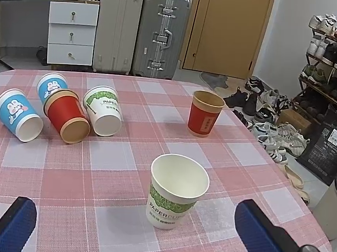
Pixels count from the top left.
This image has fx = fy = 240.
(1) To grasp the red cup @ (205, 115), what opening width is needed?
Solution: Close to 6.4 cm.
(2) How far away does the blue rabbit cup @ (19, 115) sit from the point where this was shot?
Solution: I'd estimate 37.8 cm.
